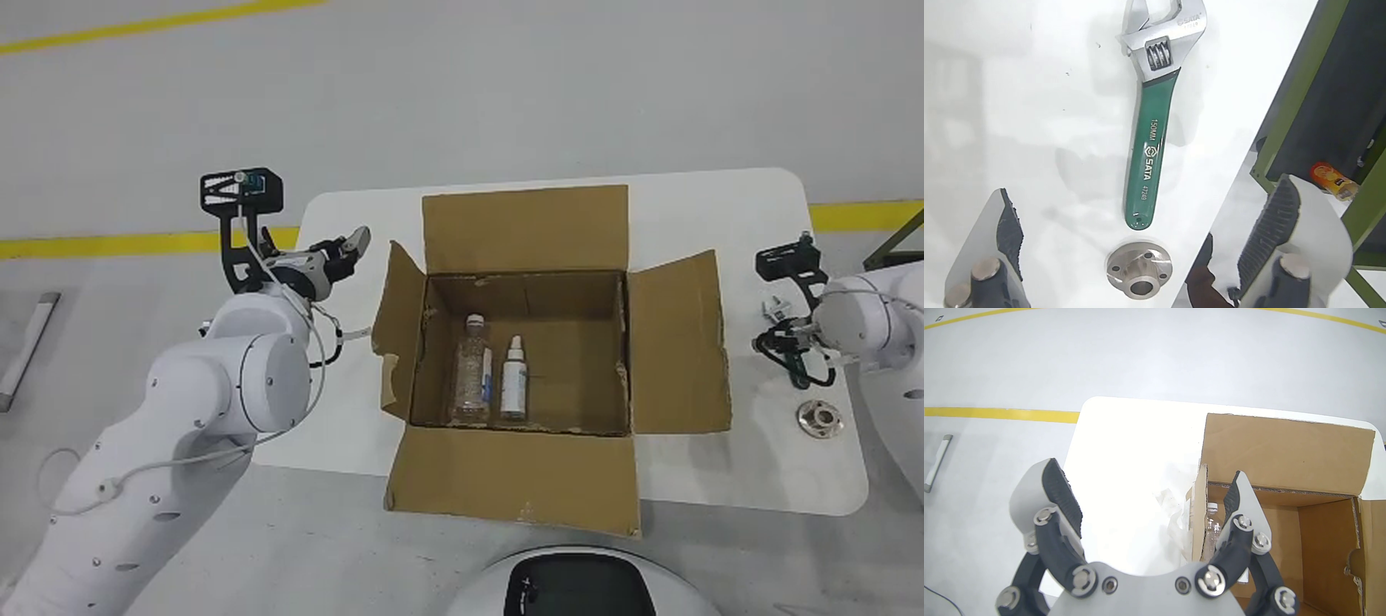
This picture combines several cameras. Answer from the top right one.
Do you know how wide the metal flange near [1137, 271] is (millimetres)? 47mm
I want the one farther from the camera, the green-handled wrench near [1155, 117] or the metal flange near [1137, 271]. the metal flange
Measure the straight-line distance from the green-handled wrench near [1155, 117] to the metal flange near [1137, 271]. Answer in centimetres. 11.9cm
